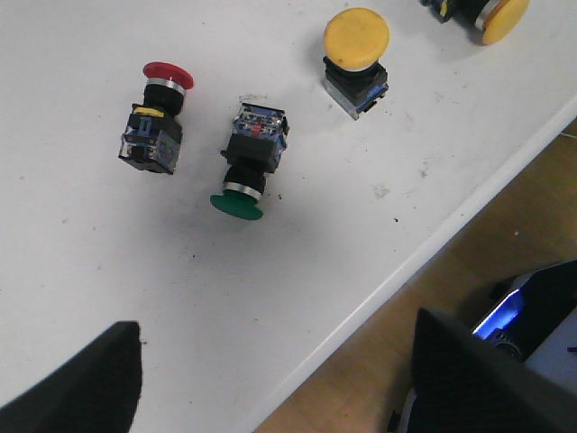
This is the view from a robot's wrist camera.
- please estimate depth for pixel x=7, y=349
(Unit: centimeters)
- about 30.2 cm
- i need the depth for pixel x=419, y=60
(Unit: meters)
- about 0.303 m
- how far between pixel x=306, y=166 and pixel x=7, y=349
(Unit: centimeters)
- about 23.7 cm
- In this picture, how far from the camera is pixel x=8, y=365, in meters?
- about 0.300 m
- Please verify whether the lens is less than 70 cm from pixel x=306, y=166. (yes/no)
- yes
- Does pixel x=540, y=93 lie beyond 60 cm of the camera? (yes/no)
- no
